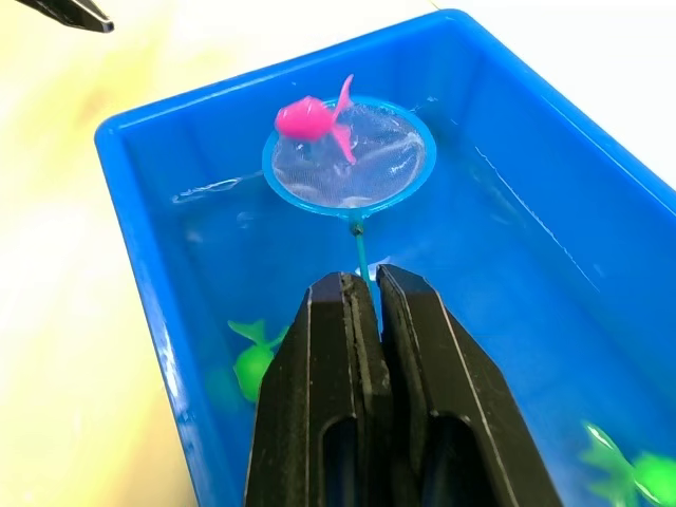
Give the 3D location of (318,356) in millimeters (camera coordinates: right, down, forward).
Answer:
(-3, 16, 63)

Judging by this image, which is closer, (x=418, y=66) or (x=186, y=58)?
(x=418, y=66)

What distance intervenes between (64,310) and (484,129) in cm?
23.3

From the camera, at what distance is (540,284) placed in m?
0.190

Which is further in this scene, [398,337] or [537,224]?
[537,224]

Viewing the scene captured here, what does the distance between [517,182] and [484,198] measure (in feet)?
0.059

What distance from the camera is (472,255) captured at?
0.201 meters

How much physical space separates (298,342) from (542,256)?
167 millimetres

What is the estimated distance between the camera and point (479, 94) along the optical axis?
21.0cm

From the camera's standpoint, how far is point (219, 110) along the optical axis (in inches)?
7.58

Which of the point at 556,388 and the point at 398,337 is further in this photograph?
the point at 556,388

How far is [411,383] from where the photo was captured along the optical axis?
0.059 metres

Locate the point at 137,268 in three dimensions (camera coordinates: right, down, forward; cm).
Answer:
(-6.8, 0.6, 14.1)

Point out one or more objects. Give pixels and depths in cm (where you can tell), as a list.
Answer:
- net (349, 155)
- pink fish (305, 119): 17.2 cm

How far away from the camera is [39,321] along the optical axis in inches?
8.03

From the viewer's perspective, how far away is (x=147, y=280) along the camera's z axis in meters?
0.138

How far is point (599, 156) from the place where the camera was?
0.158 m

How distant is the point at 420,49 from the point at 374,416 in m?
0.196
